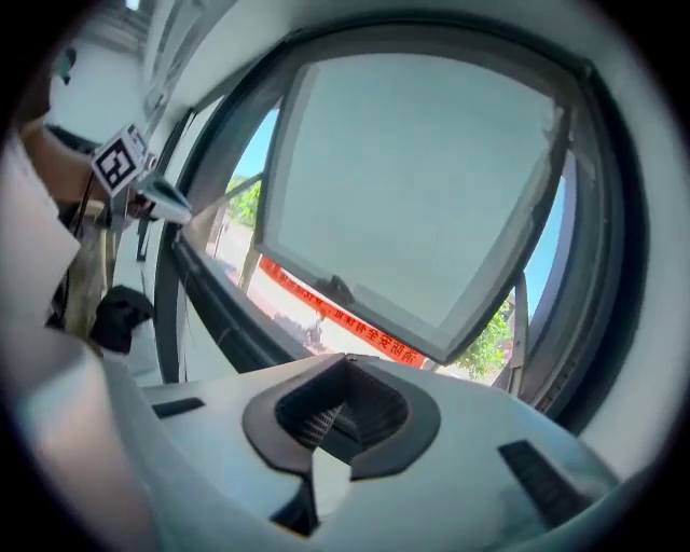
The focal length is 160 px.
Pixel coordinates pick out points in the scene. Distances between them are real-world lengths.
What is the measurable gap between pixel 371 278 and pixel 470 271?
255mm

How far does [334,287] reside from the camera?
48.9 cm

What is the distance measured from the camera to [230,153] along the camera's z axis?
38.5 cm

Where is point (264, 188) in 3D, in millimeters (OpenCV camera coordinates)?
(-301, -317, 533)

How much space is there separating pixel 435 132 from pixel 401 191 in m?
0.166

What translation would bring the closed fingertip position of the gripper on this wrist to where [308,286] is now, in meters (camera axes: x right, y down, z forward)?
(-0.113, -0.008, 0.423)

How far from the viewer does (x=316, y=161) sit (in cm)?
43.6

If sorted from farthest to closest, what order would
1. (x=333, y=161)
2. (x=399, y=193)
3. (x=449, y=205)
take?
(x=333, y=161)
(x=399, y=193)
(x=449, y=205)

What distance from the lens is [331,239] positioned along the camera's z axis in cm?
48.7

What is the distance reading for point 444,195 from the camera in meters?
0.311

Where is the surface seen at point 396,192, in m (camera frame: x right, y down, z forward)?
(0.123, -0.194, 0.361)

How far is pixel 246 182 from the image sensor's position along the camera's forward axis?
18.86 inches

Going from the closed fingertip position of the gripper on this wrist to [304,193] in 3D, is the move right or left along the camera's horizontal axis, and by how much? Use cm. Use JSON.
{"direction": "left", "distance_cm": 12.4}

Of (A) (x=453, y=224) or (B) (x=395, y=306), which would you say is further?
(B) (x=395, y=306)

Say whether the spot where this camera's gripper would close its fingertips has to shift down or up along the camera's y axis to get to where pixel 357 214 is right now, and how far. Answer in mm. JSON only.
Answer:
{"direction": "up", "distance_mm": 212}

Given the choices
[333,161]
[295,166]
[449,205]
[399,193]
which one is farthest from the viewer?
[295,166]

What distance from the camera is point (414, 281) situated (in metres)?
0.399

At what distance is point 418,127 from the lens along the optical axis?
287mm

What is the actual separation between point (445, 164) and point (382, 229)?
216mm

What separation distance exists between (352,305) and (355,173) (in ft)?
1.223

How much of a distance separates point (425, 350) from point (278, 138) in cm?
82.7

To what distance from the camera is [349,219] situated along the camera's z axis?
440 millimetres

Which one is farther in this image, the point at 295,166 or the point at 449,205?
the point at 295,166

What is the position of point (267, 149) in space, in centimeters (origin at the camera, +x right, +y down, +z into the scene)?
(-27.4, -43.8, 46.4)

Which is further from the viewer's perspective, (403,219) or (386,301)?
(386,301)

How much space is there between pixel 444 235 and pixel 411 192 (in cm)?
12.7

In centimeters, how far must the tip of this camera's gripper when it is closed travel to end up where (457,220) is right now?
37.0
